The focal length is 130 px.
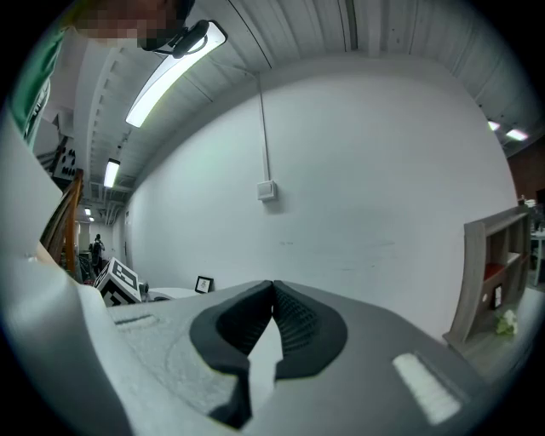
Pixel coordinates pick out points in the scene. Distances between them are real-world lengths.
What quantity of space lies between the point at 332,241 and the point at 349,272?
154mm

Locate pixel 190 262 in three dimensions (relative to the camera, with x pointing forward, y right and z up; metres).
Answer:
(0.854, -0.640, -0.347)

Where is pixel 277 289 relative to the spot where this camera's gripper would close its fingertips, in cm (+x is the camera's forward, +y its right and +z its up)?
(-0.7, 1.0, -0.7)

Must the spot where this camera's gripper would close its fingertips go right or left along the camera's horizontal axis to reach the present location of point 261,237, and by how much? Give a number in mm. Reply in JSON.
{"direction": "left", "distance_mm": 55}

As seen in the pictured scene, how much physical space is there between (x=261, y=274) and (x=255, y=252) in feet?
0.394

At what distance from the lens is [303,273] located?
0.552 meters

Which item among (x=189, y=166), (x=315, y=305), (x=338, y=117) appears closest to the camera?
(x=315, y=305)

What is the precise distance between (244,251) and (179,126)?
1846mm

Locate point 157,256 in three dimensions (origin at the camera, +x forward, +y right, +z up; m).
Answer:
(1.099, -1.276, -0.433)

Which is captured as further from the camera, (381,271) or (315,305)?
(381,271)

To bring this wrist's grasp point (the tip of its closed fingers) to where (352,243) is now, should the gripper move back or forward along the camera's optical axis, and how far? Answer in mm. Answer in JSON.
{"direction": "forward", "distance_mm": 383}

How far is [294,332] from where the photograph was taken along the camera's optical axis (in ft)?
0.234

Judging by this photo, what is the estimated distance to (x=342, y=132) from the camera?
54.3cm

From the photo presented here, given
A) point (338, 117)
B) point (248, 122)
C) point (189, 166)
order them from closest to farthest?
1. point (338, 117)
2. point (248, 122)
3. point (189, 166)

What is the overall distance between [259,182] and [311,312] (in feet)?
2.226

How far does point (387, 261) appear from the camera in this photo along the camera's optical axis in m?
0.424

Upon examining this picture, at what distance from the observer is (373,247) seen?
1.493ft

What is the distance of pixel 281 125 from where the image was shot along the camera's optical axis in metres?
0.675

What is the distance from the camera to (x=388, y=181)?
0.449 m

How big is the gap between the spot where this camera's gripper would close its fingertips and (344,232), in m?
0.506

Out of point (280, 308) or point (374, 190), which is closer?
point (280, 308)

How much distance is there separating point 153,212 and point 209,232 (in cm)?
112.8

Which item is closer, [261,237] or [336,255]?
[336,255]

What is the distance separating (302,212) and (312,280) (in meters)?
0.315

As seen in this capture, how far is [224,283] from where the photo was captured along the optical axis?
71.5 cm

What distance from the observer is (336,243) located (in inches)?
20.26

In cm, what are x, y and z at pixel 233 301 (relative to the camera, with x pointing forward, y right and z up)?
(7.4, -2.7, -5.5)
